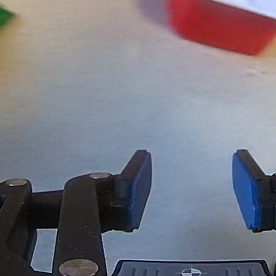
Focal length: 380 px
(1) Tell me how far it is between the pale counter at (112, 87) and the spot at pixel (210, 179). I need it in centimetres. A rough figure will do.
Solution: 9 cm
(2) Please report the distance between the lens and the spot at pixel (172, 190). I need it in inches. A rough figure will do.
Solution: 9 in
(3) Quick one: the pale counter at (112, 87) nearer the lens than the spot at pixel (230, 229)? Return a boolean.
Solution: false
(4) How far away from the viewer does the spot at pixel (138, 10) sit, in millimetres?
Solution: 318 mm
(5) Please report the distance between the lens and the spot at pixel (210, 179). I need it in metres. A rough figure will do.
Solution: 0.25 m
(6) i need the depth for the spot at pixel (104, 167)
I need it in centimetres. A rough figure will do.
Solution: 23 cm
